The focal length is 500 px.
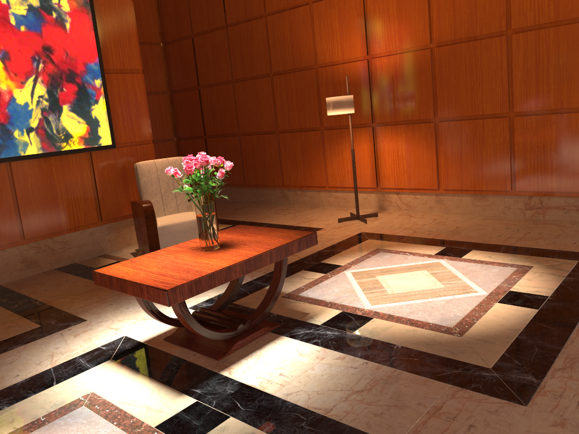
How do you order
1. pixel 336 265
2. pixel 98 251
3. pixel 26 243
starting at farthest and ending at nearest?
pixel 98 251
pixel 26 243
pixel 336 265

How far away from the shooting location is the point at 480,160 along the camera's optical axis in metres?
5.32

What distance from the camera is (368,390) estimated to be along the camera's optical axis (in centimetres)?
232

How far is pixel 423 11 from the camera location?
5.42 m

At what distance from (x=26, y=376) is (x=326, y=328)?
1.73 metres

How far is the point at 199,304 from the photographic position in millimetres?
3649

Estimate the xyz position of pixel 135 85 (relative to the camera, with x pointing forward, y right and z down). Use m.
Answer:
(5.64, -1.74, -1.25)

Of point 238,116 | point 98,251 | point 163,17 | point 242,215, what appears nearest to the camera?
point 98,251

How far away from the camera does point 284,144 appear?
7.10m

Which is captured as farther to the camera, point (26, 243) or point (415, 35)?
point (415, 35)

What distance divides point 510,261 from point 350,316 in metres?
1.54

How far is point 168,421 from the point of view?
7.37 feet

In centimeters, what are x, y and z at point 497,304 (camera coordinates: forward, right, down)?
(313, 130, 67)

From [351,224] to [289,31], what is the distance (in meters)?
2.78

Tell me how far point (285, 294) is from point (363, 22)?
3682 mm

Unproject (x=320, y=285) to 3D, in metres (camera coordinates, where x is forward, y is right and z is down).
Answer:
(3.80, 0.24, 0.67)

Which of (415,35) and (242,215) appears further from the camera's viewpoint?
(242,215)

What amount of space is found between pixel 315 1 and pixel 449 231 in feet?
11.1

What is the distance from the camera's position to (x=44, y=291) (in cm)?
434

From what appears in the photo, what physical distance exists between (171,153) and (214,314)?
19.3ft

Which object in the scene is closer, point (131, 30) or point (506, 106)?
point (506, 106)

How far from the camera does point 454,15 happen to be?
521cm

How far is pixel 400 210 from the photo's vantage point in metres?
6.13
